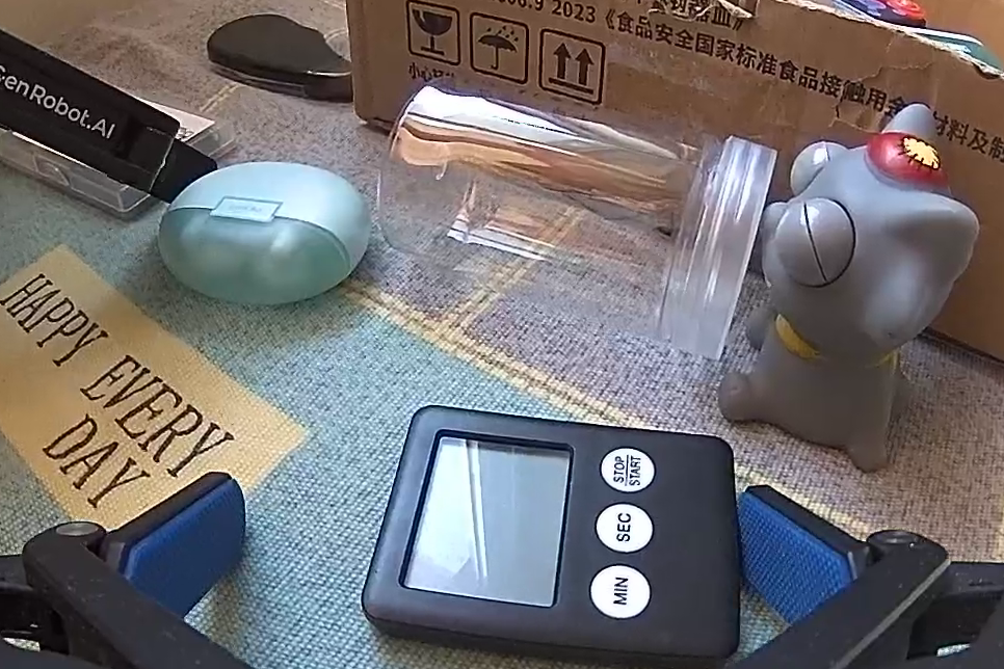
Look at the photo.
The width across the black timer at column 554, row 546 works out to 7 centimetres.
The camera sees the mint oval case at column 265, row 235 at a depth of 19 centimetres.
